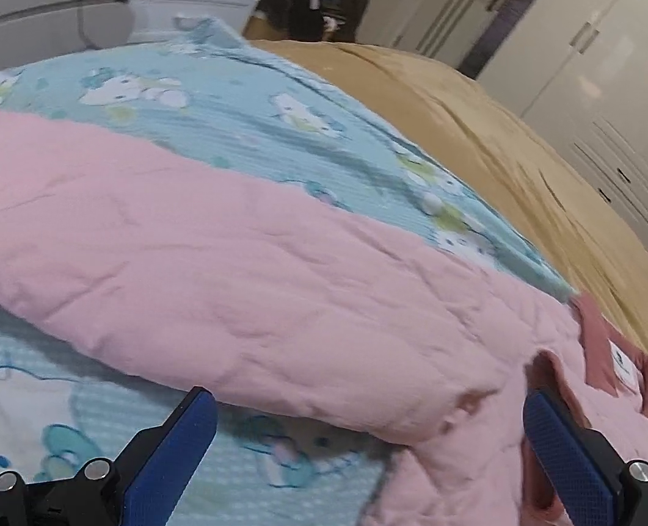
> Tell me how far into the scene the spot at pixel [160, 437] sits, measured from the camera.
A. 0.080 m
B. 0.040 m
A
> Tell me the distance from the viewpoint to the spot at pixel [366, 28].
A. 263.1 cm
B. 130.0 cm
A
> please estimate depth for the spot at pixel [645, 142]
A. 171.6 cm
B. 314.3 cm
A
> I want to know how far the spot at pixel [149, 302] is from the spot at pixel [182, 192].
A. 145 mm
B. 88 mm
B
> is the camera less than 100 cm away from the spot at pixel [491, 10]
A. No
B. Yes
A
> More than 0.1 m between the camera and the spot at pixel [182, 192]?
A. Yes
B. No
A
